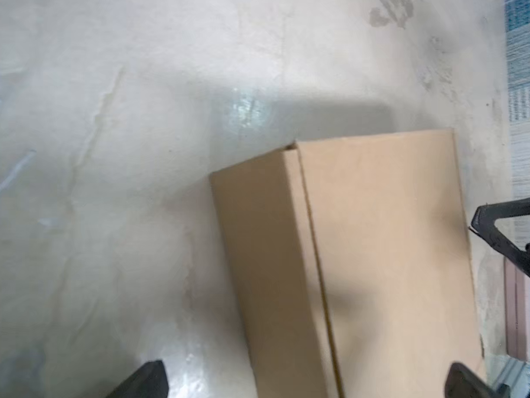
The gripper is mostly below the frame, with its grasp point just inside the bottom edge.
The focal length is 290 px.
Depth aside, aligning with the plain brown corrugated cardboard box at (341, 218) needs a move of 1 cm to the right and 4 cm up.
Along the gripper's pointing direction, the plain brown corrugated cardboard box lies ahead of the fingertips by 3 cm.
